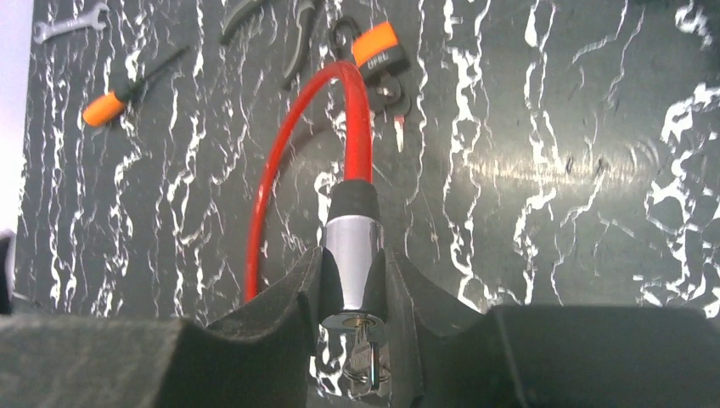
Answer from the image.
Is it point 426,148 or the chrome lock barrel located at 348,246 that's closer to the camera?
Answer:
chrome lock barrel located at 348,246
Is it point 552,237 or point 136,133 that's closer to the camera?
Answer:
point 552,237
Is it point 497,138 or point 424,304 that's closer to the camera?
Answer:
point 424,304
